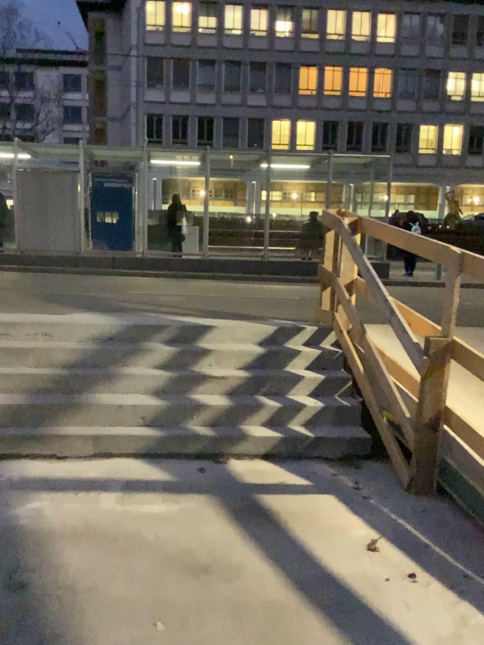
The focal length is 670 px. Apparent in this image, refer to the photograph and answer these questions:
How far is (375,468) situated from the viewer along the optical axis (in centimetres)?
474

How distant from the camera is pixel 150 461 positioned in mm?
4675

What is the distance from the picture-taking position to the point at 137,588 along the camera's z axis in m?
2.90

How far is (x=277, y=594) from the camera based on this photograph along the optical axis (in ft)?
9.56

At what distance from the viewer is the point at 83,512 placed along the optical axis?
3.74 m

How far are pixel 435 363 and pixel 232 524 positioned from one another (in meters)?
1.54

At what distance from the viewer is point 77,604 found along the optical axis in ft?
8.98

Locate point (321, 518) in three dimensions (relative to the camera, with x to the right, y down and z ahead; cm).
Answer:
(45, 112, 382)

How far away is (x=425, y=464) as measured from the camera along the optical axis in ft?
13.7

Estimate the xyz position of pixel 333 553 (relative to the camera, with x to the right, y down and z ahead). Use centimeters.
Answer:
(47, 117, 337)

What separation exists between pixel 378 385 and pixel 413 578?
76.6 inches

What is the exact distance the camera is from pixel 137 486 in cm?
419

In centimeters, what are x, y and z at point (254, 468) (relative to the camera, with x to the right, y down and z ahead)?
(9, 102, 466)

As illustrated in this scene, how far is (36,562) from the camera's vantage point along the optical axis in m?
3.09
